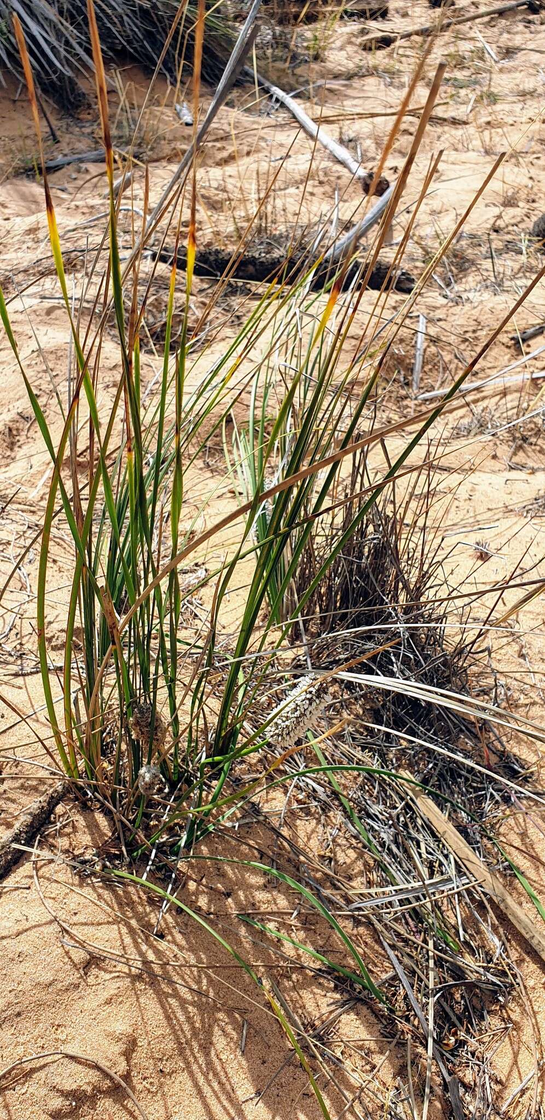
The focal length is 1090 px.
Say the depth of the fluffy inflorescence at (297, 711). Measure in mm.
Its depth is about 995 millimeters.
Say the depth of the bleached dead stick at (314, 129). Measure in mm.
Its depth is about 2187 millimeters.
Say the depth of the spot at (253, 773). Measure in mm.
Its depth is about 1048 millimeters.
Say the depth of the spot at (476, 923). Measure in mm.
Its depth is about 1009 millimeters.
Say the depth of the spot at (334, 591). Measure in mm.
Its depth is about 1133 millimeters.
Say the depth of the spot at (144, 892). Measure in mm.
Its depth is about 952 millimeters.
